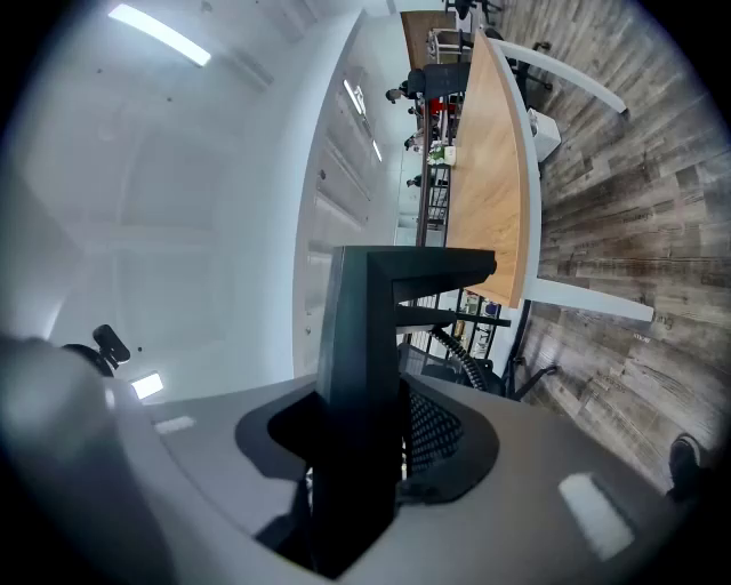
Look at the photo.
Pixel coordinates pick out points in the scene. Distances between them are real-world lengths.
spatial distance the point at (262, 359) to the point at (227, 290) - 1.04 m
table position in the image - (491, 194)
